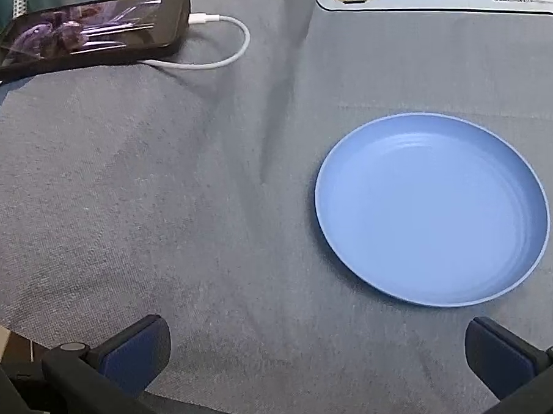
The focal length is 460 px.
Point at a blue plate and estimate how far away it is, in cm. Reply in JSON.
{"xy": [426, 203], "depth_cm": 38.6}
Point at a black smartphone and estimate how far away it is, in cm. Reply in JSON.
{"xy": [128, 29], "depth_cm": 28.6}
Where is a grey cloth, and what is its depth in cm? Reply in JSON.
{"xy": [114, 195], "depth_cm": 23.8}
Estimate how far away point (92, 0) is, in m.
0.329
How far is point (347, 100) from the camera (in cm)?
47.1
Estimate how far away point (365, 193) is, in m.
0.390
